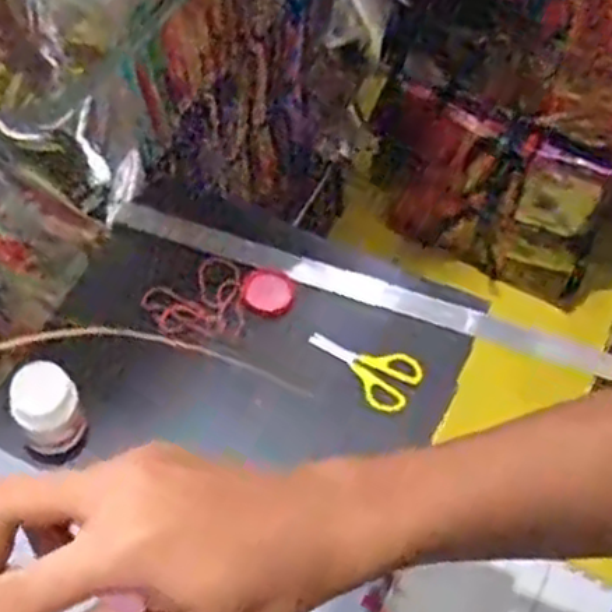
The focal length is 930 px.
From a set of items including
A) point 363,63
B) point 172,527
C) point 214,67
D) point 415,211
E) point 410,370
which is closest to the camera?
point 172,527

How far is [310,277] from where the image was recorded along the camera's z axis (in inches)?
38.46

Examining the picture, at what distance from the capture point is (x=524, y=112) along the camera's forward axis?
1.605 m

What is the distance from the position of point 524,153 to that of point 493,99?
107 millimetres

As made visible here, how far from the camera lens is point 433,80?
162.5cm

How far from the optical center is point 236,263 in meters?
0.988

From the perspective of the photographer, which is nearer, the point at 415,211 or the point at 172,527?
the point at 172,527

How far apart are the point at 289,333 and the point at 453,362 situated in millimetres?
166

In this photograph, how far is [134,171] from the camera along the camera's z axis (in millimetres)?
1062

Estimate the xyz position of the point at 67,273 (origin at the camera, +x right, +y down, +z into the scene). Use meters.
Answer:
(-0.298, -0.042, 1.153)

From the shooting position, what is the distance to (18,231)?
3.650 feet

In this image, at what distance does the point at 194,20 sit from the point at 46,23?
0.319 metres

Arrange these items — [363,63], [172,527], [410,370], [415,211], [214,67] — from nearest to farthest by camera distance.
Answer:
[172,527]
[410,370]
[214,67]
[363,63]
[415,211]

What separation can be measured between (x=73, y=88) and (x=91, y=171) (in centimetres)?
10.1

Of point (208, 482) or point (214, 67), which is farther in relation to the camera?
point (214, 67)

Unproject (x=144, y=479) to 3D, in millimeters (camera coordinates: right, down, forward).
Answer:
(-59, 63, 339)

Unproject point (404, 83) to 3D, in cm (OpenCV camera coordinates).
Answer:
(17.2, -39.2, 163.9)

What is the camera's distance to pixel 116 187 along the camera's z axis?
103.4 centimetres

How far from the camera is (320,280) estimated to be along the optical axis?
97.7cm

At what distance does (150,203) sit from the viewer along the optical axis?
102.3 cm

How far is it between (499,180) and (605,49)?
1.107ft

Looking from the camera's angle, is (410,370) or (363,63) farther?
(363,63)

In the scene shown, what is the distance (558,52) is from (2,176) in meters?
0.916
